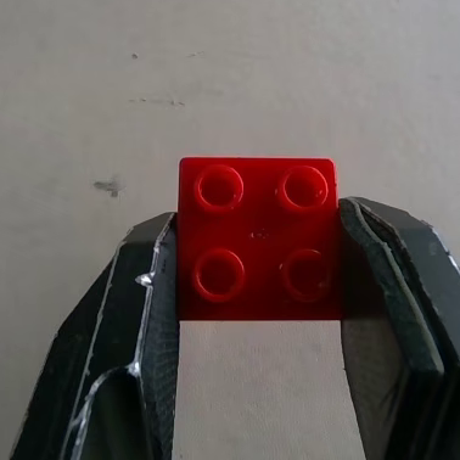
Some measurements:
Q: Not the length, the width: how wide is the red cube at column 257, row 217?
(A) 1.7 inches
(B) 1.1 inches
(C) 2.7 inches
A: (B)
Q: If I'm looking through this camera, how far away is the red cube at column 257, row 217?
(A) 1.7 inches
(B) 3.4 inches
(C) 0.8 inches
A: (B)
